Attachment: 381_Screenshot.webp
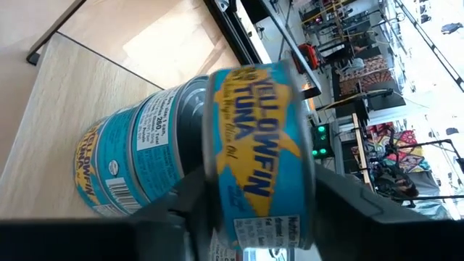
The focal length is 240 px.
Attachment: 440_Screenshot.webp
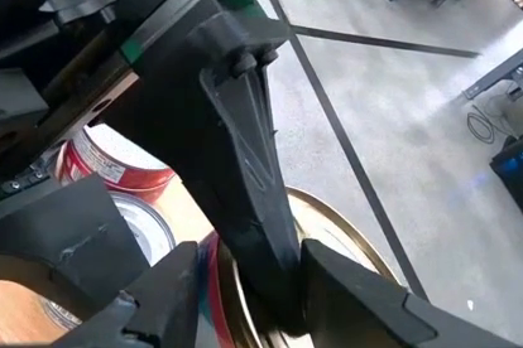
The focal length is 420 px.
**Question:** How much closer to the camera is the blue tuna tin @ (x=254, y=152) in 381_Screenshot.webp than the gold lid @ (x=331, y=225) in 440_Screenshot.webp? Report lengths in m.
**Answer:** 0.067 m

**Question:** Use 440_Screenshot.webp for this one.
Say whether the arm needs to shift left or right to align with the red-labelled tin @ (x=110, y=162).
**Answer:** left

